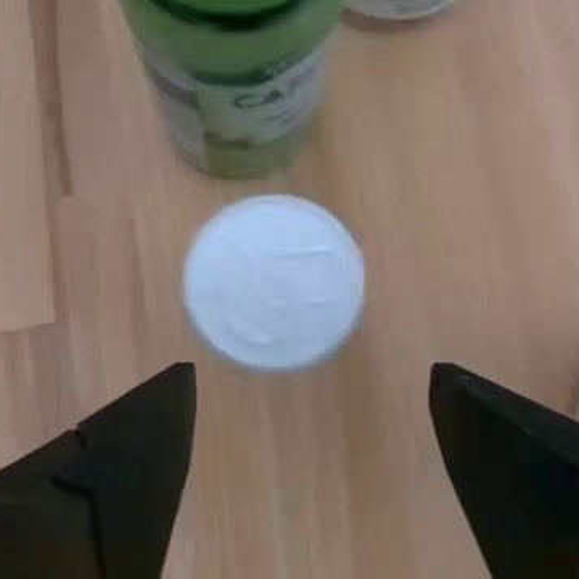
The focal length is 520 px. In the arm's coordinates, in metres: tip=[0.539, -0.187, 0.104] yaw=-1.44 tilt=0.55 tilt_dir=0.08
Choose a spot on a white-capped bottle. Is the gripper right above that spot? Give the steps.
White-capped bottle: pixel (274, 282)
Going straight down, the gripper lands at: (299, 385)
Error right in the picture ≈ -0.010 m
Error up in the picture ≈ 0.017 m
Picture right, in the arm's axes = (cos(yaw), sin(yaw)) = (cos(-1.44), sin(-1.44)) = (0.130, -0.991)
Picture up, in the arm's axes = (-sin(yaw), cos(yaw)) = (0.991, 0.130)
Move = error right · picture right + error up · picture up = -0.010 · (0.130, -0.991) + 0.017 · (0.991, 0.130) = (0.016, 0.012) m
Goal = tip + move = (0.539, -0.187) + (0.016, 0.012) = (0.555, -0.175) m
Distance to move = √(0.016² + 0.012²) = 0.02000 m
Lined up (within 0.02 m)? 0.02000 ≥ 0.02, so no
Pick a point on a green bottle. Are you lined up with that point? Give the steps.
Green bottle: pixel (234, 73)
Going straight down, the gripper lands at: (299, 385)
Error right in the picture ≈ -0.017 m
Error up in the picture ≈ 0.060 m
Picture right, in the arm's axes = (cos(yaw), sin(yaw)) = (cos(-1.44), sin(-1.44)) = (0.130, -0.991)
Picture up, in the arm's axes = (-sin(yaw), cos(yaw)) = (0.991, 0.130)
Move = error right · picture right + error up · picture up = -0.017 · (0.130, -0.991) + 0.060 · (0.991, 0.130) = (0.057, 0.025) m
Goal = tip + move = (0.539, -0.187) + (0.057, 0.025) = (0.596, -0.162) m
Distance to move = √(0.057² + 0.025²) = 0.062 m
Lined up (within 0.02 m)? 0.062 ≥ 0.02, so no
